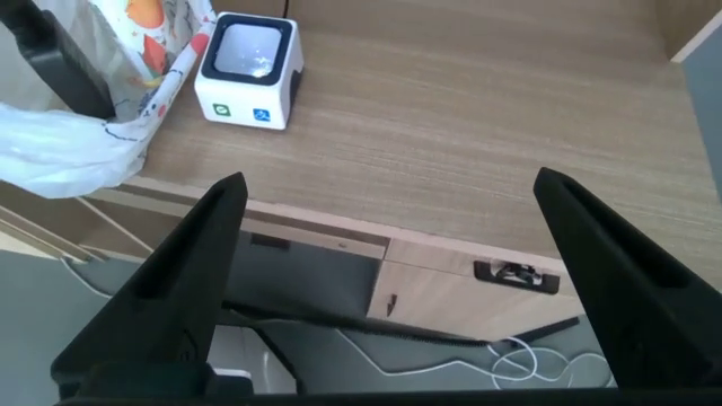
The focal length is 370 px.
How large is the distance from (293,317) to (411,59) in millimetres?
757

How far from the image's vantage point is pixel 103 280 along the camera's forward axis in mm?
1036

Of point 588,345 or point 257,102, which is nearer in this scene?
point 257,102

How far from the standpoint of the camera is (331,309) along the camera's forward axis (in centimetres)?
101.4

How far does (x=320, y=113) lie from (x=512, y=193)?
0.24 metres

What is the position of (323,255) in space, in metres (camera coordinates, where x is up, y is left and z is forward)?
(-0.155, 0.110, 1.093)

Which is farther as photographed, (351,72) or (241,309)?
(241,309)

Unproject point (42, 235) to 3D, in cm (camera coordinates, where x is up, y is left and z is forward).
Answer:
(-7.7, 76.1, 87.6)

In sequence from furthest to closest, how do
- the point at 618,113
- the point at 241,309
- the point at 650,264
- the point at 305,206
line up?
the point at 241,309 > the point at 618,113 > the point at 305,206 > the point at 650,264

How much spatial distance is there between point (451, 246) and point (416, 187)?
7.3 cm

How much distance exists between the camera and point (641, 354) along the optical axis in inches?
2.93

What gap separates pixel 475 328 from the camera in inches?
32.71

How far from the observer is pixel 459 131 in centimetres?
43.9

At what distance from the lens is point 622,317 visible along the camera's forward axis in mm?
80

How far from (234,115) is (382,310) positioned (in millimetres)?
555

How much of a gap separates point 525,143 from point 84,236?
3.430 ft

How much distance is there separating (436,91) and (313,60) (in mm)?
164

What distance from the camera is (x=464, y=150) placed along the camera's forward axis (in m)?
0.43

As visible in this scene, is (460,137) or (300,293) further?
(300,293)

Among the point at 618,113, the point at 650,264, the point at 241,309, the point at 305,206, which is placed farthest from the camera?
the point at 241,309

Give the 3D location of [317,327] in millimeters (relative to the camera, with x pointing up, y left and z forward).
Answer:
(-353, 122, 1045)

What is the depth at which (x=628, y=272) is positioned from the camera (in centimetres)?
7.9

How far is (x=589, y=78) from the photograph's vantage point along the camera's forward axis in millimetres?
494
